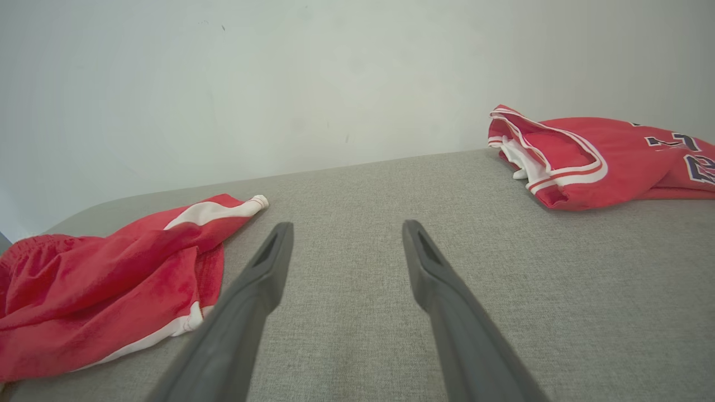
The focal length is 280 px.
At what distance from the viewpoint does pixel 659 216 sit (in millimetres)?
227

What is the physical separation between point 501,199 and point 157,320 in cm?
32.2

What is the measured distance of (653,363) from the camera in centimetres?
14.0

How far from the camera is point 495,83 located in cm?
50.3

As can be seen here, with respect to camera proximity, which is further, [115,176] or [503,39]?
[115,176]

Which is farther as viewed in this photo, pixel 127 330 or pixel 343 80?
pixel 343 80

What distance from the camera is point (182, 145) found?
2.083 ft

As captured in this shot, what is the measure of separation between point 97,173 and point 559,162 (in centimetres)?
99.4

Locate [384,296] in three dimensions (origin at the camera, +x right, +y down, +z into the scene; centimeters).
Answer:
(1.8, 5.5, 20.3)

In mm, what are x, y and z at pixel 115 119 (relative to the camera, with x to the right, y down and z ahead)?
(-573, -241, 618)

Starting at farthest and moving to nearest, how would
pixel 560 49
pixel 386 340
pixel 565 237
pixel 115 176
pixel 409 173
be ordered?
pixel 115 176
pixel 560 49
pixel 409 173
pixel 565 237
pixel 386 340

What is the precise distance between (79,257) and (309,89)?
1.499 feet

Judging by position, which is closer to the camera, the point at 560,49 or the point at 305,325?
the point at 305,325

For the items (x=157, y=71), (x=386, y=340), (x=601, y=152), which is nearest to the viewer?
(x=386, y=340)

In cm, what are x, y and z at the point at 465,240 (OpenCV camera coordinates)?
(9.1, 1.6, 23.8)

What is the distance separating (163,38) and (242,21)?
0.567 feet

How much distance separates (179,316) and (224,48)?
1.744 feet

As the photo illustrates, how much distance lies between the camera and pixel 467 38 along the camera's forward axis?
472mm

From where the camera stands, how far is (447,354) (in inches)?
2.64

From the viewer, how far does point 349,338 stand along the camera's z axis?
7.17 inches

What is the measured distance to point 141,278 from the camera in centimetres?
22.0

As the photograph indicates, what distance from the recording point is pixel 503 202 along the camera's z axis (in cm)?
27.3
